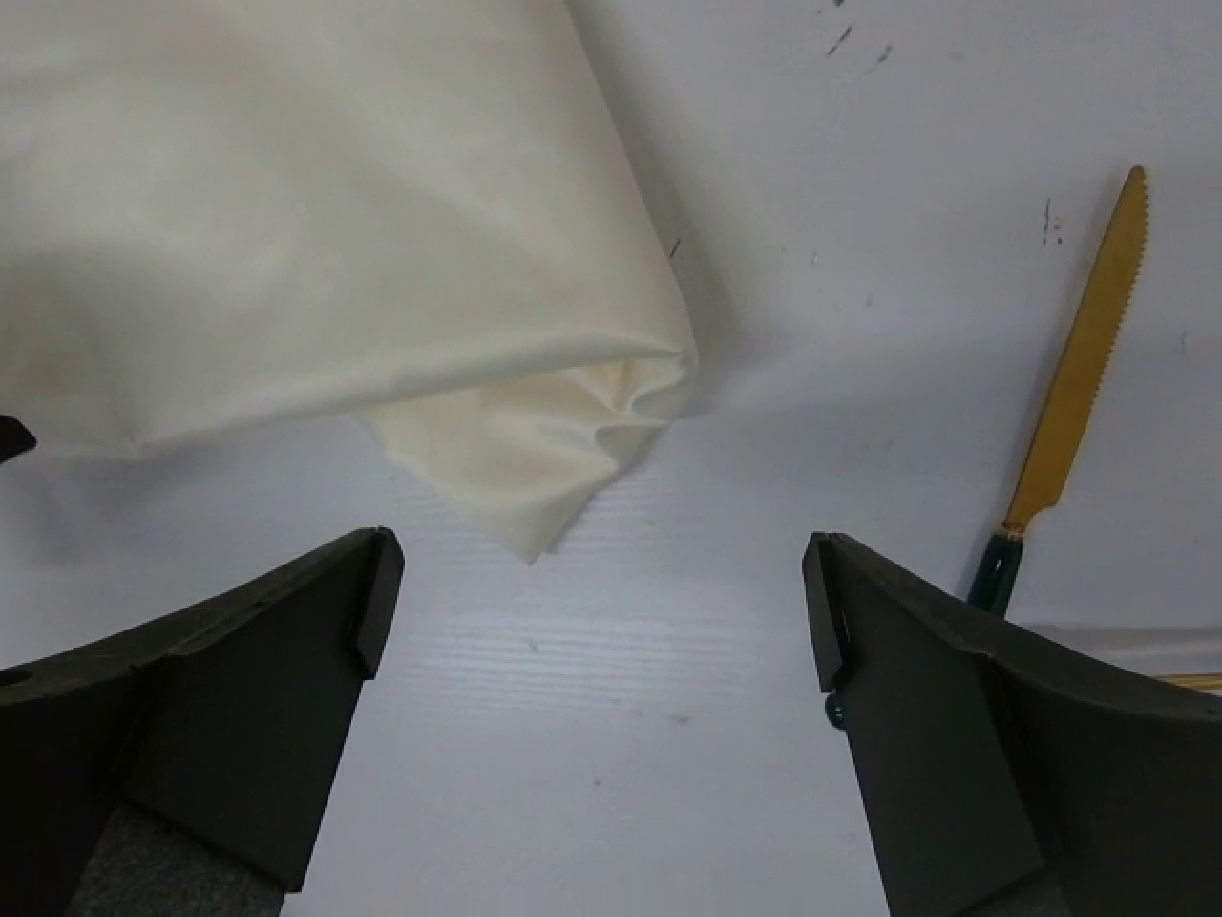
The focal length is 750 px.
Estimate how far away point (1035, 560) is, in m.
0.25
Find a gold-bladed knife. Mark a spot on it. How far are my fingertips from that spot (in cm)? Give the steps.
Where the fingertips would meet: at (598, 549), depth ≈ 14.9 cm
Gold-bladed knife: at (1079, 363), depth ≈ 23.2 cm
Ahead = object depth - fingertip depth = 23.2 - 14.9 = 8.3 cm
Right of the fingertips ≈ 14.7 cm
Down from the fingertips ≈ -4.7 cm
Straight-line distance = sqrt(ahead^2 + right^2 + down^2) = sqrt(8.3^2 + 14.7^2 + (-4.7)^2) = 17.5 cm
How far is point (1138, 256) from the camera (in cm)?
22.3
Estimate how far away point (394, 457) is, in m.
0.27
